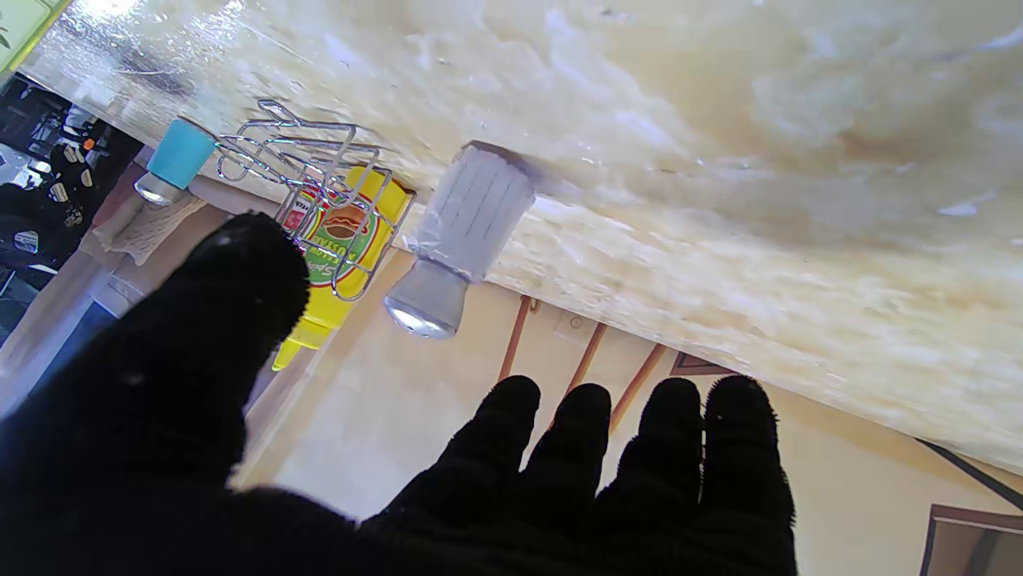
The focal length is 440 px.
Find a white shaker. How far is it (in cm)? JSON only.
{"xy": [471, 217], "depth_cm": 19.7}
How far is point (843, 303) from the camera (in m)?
0.19
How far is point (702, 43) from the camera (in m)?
0.11
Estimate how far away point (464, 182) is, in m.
0.20
